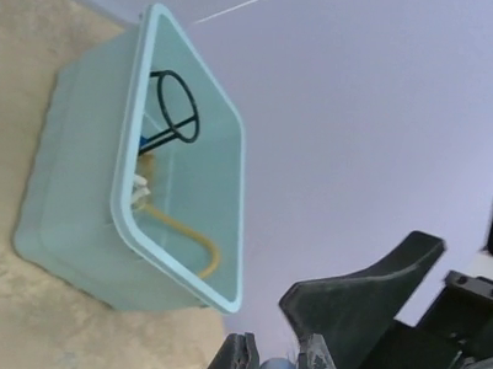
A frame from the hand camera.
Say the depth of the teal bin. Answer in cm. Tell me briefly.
I'd say 44.7 cm.

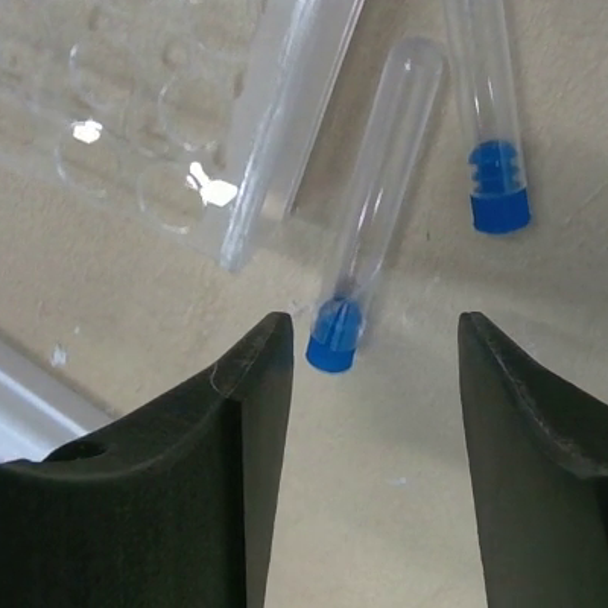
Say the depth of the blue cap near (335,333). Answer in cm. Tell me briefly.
I'd say 16.8 cm.

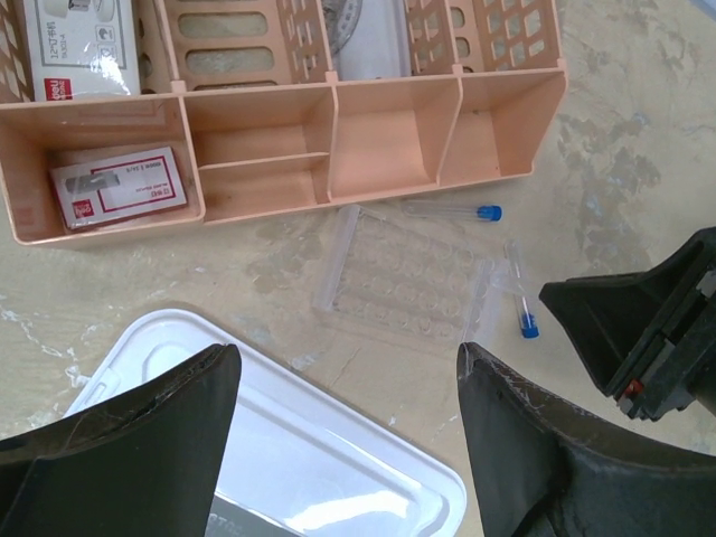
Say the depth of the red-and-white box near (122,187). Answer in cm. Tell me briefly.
I'd say 29.1 cm.

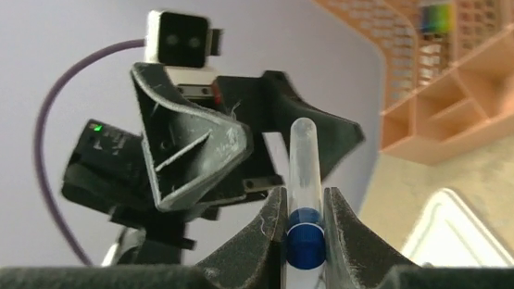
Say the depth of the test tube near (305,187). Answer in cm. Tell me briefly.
I'd say 14.1 cm.

